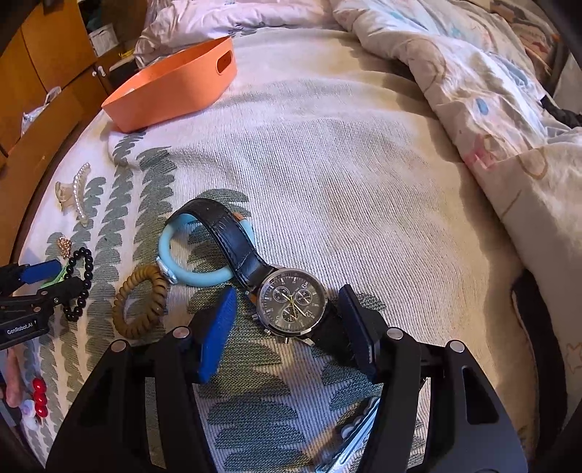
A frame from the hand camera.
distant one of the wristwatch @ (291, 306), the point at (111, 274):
the point at (111, 274)
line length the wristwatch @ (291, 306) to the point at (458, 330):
4.4 inches
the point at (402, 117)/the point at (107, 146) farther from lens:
the point at (107, 146)
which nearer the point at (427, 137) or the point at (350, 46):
the point at (427, 137)
